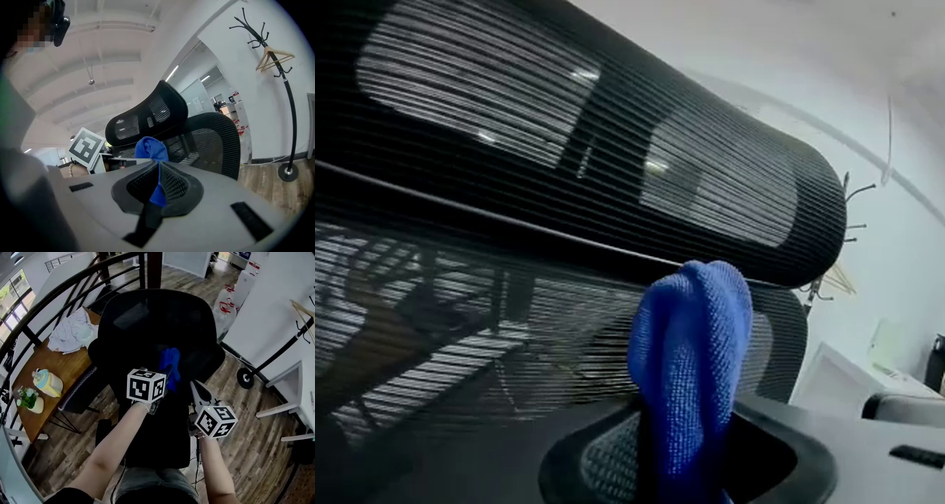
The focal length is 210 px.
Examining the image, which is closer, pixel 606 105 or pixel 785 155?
pixel 606 105

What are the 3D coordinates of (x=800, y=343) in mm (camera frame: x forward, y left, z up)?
(188, -200, -106)

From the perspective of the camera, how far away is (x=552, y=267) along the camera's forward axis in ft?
0.35

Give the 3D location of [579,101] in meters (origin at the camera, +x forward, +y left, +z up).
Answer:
(0.102, 0.028, 0.075)

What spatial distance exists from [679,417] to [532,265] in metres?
0.09

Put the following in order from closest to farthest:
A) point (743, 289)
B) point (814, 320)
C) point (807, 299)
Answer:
point (743, 289)
point (807, 299)
point (814, 320)

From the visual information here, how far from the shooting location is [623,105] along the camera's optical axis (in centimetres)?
11.3

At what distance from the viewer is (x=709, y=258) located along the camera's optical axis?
0.13 meters

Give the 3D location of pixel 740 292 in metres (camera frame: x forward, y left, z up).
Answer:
(0.079, -0.045, -0.016)

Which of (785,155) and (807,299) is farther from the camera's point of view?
(807,299)

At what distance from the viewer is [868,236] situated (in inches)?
35.88

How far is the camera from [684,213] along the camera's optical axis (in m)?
0.12

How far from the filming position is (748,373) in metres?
0.17

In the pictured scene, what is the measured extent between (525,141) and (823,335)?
1674 mm

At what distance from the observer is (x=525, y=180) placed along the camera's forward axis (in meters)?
0.09

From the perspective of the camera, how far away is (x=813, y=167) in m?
0.13

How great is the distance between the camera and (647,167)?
0.384 feet

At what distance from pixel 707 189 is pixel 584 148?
7.5 cm

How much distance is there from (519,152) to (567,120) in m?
0.03

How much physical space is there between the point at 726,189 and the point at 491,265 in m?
0.14

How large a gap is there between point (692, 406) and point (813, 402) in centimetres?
183.3

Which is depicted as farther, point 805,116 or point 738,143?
point 805,116

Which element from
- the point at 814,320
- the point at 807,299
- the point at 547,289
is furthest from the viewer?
the point at 814,320
